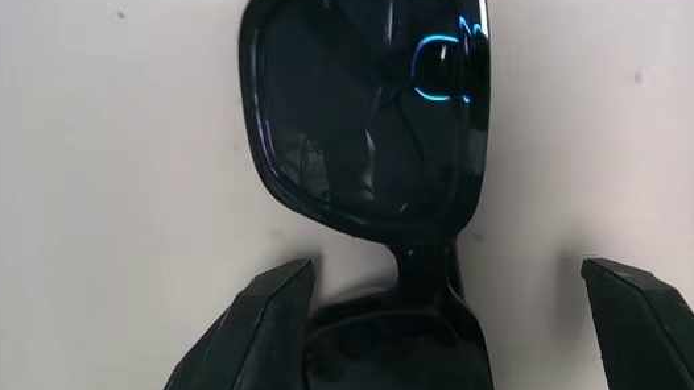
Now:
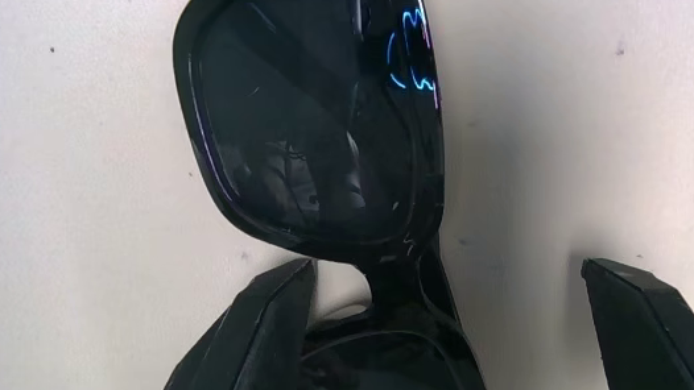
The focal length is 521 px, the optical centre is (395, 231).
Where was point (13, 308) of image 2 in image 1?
[42, 263]
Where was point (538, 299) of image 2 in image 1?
[539, 298]
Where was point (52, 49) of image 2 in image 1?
[120, 14]
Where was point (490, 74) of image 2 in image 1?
[520, 84]
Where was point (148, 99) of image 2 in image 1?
[205, 72]
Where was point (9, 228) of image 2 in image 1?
[51, 183]
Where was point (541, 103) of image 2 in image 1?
[562, 116]
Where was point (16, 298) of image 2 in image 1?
[46, 252]
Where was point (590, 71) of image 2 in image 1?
[607, 92]
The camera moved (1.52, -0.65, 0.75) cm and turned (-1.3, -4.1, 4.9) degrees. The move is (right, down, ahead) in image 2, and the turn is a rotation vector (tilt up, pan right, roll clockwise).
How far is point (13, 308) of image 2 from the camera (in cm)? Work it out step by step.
In image 1: (42, 263)
Lens distortion: small
With the camera's turn undone = (42, 263) rotated by (1.3, 4.1, -4.9) degrees = (98, 277)
Disparity in x = 98 − 13 = 85 px
Pixels from centre = 98 − 395 = -297 px
Depth = (focal length × move right − pixels from centre × move ahead) / disparity = (521 × 1.52 − (-297) × 0.75) / 85 = (791.92 − (-222.75)) / 85 = 1014.67 / 85 = 11.9 cm
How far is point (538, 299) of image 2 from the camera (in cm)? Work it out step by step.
In image 1: (539, 298)
Lens distortion: small
With the camera's turn undone = (539, 298) rotated by (1.3, 4.1, -4.9) degrees = (584, 273)
Disparity in x = 584 − 538 = 46 px
Pixels from centre = 584 − 395 = 189 px
Depth = (focal length × move right − pixels from centre × move ahead) / disparity = (521 × 1.52 − 189 × 0.75) / 46 = (791.92 − 141.75) / 46 = 650.17 / 46 = 14.1 cm
